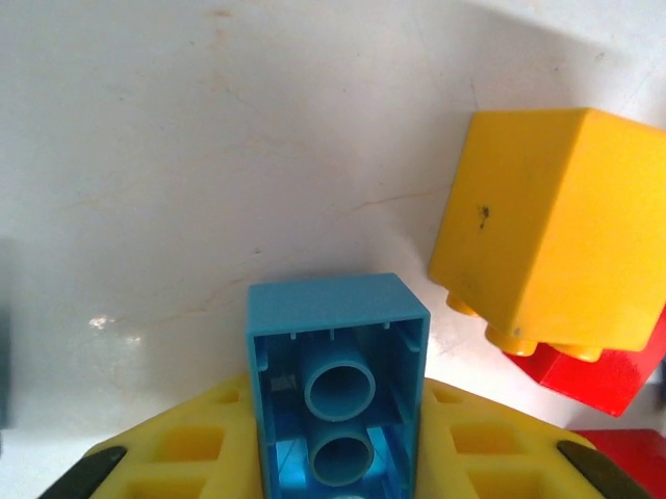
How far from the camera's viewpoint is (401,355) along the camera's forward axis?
0.253 ft

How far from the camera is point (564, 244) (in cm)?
6.5

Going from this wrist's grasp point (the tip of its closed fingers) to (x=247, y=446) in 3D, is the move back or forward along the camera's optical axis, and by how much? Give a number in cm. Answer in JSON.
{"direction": "back", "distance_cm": 2.9}

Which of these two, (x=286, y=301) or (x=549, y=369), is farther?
(x=549, y=369)

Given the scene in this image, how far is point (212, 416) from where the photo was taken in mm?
74

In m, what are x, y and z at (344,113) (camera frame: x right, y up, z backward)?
(0.002, 0.027, -0.082)

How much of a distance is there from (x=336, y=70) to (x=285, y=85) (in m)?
0.010

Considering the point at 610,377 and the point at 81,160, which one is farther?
the point at 610,377

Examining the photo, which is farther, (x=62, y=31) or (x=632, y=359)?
(x=632, y=359)

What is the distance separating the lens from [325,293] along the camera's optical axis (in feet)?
0.257

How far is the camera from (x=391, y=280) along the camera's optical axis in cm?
8.3

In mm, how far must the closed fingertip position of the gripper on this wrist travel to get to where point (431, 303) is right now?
32

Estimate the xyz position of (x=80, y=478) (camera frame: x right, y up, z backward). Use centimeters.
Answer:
(-3.4, -3.1, -5.5)

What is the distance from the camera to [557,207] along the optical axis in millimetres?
63

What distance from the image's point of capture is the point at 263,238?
0.086 m

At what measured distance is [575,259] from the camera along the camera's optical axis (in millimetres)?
67

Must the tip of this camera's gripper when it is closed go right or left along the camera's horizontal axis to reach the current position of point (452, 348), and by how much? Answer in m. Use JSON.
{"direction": "right", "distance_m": 0.029}

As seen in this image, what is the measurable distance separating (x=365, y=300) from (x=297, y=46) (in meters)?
0.049

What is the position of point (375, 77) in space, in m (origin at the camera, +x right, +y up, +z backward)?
(0.008, 0.034, -0.081)

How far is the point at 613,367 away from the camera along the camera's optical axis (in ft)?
0.326

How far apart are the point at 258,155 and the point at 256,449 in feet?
0.174

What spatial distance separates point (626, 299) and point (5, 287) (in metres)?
0.115

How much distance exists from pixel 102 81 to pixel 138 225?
26 mm

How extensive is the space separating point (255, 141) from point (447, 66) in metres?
0.043

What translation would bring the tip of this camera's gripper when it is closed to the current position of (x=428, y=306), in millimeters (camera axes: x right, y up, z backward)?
(22, 21, -7)
